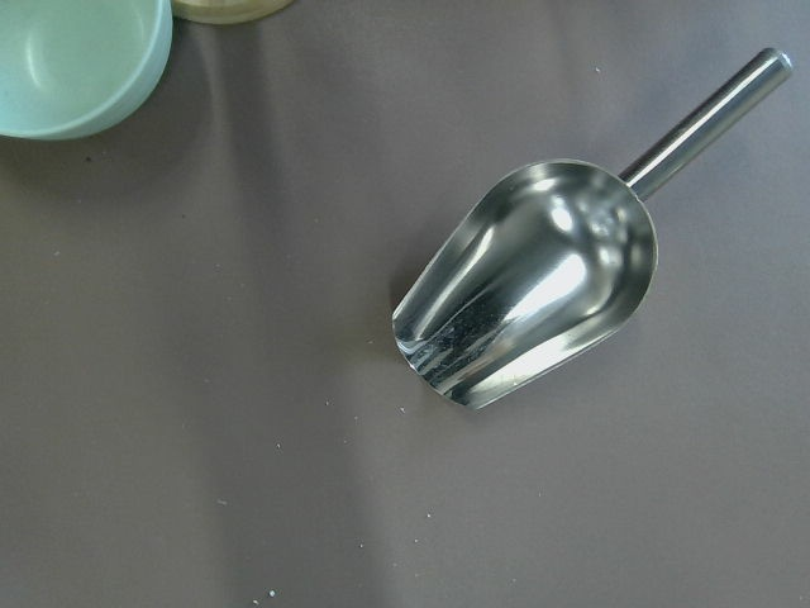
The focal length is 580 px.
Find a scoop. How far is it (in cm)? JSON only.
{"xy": [532, 285], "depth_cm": 31.1}
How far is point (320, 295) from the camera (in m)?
0.34
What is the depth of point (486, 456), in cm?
33.5
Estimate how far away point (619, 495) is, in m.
0.33
